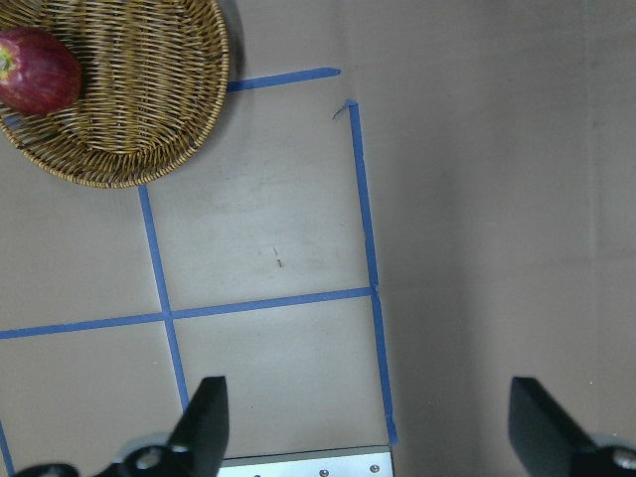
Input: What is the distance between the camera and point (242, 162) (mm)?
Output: 490 mm from the camera.
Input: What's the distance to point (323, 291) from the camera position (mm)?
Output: I'd estimate 512 mm.
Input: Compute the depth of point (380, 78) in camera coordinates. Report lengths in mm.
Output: It's 471 mm away.
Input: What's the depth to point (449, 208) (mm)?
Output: Around 491 mm.
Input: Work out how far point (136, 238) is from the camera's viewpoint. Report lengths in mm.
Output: Estimated at 508 mm.
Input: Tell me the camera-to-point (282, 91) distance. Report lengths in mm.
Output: I'd say 476 mm.
